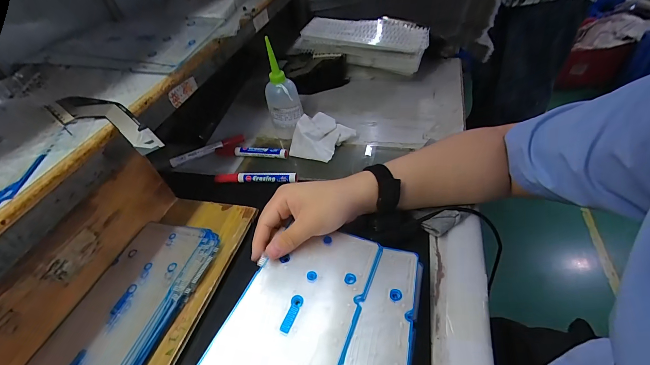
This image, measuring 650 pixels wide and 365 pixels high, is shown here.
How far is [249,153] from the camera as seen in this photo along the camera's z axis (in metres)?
0.538

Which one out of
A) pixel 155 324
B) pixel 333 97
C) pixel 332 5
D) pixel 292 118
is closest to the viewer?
pixel 155 324

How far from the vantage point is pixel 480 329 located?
11.77 inches

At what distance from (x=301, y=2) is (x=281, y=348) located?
736 millimetres

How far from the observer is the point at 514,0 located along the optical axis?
1.143 m

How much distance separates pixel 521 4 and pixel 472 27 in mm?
634

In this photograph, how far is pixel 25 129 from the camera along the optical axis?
0.904 feet

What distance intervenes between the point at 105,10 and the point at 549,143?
2.385 feet

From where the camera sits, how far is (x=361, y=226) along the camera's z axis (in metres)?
0.366

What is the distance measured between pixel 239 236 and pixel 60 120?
0.228 meters

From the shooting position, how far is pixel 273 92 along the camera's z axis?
0.511 m

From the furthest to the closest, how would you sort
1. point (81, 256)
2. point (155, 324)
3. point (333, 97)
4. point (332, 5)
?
point (332, 5), point (333, 97), point (81, 256), point (155, 324)

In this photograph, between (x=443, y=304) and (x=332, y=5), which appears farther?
(x=332, y=5)

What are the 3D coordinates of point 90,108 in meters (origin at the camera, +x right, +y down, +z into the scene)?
(-0.237, -0.075, 0.293)

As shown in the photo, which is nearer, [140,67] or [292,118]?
[140,67]

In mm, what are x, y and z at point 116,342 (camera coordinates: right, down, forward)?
(-216, 166, 302)

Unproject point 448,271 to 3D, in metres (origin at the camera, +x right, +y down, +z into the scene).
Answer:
(0.148, 0.106, 0.347)

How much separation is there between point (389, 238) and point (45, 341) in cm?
40.6

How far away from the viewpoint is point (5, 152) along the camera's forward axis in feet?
0.825

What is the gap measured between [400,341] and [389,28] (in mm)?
635

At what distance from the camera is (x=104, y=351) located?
0.974 ft

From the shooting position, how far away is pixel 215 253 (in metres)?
0.372

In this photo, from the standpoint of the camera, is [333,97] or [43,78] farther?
[333,97]
